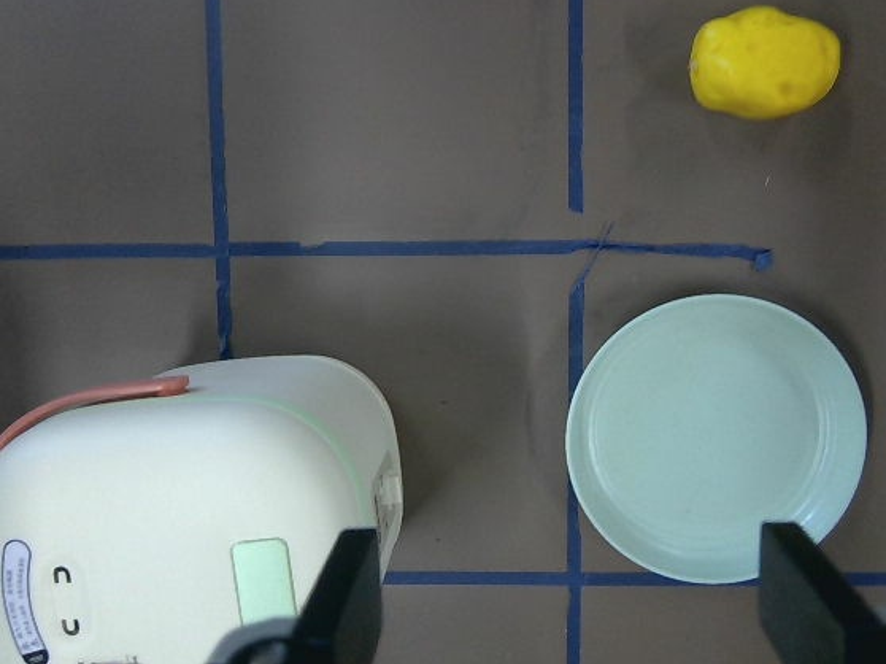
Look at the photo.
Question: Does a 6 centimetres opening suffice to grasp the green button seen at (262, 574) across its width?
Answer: Yes.

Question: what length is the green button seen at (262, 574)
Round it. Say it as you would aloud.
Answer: Four centimetres.

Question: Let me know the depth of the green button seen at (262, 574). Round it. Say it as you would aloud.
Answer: Thirty-four centimetres.

